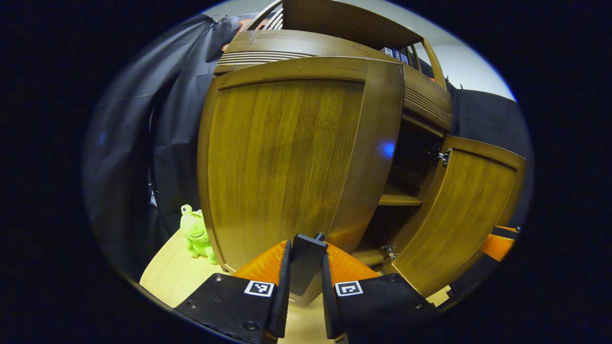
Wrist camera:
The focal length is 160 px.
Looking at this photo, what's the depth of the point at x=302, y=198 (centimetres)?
Around 13.1 cm.

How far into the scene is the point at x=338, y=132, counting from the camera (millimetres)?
The point at x=338, y=132 sits about 109 mm away.

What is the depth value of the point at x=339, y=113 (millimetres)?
Depth: 105 mm.

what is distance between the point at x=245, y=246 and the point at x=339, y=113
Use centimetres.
Around 20.7 cm.

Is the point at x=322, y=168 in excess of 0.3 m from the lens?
No

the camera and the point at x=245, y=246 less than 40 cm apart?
Yes

